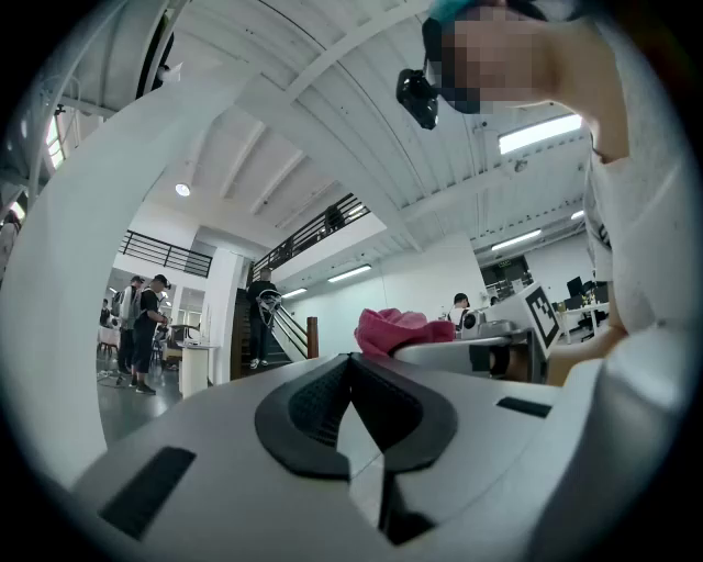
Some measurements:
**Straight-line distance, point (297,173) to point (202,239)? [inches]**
roughly 196 inches

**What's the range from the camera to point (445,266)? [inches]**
Approximately 109 inches.

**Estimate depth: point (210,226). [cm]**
508 centimetres.

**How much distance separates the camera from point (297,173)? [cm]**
Maybe 505 centimetres.

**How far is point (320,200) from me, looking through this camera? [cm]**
Looks like 618 centimetres.

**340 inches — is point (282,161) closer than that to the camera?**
yes

